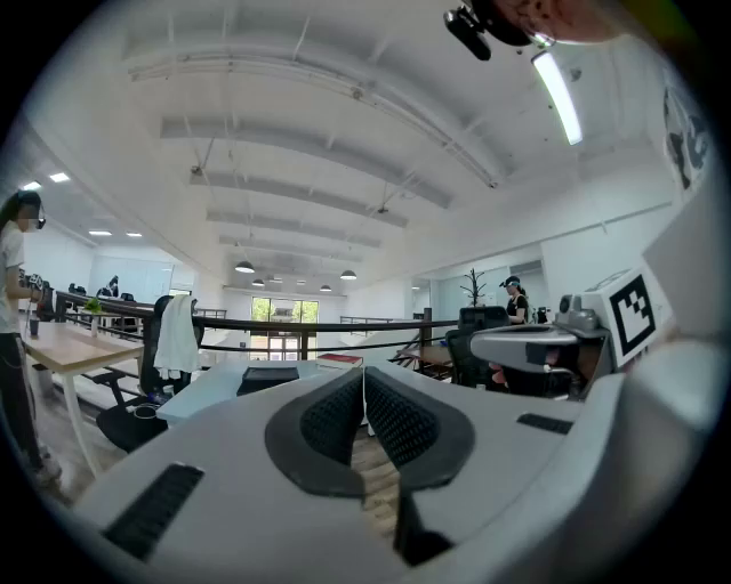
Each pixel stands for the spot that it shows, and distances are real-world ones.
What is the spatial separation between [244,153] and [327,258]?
4622 mm

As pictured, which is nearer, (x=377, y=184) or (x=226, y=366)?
(x=226, y=366)

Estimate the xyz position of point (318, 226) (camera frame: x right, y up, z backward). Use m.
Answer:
(-1.526, 1.999, -5.182)

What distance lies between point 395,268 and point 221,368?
540.4 cm

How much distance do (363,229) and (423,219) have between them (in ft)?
6.21

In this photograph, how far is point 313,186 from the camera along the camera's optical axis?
136.88 inches

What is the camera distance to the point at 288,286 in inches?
258.78

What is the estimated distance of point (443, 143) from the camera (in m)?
1.98

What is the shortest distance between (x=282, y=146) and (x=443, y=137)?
2.42m

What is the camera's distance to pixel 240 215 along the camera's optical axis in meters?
4.06

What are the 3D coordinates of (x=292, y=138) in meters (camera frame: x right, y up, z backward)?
(-1.173, 2.423, -2.110)

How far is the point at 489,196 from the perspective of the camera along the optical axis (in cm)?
317.9

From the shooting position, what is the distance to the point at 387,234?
568.7 cm

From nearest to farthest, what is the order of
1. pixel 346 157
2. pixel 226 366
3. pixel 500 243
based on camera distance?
pixel 226 366 < pixel 346 157 < pixel 500 243

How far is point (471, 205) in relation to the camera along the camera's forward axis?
11.949 ft

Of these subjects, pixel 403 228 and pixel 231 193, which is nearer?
pixel 231 193

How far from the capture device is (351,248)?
6.39 meters

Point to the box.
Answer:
(271,375)
